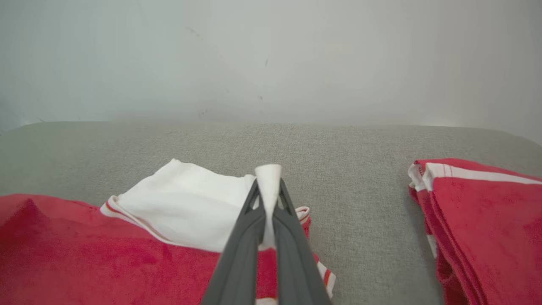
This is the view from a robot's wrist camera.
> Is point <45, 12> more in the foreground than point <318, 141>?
no
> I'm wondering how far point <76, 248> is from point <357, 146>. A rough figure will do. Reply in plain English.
Straight line: 31 centimetres.
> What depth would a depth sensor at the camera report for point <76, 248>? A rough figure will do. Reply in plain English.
Approximately 19 centimetres.
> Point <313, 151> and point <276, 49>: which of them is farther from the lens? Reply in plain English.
Point <276, 49> is farther.
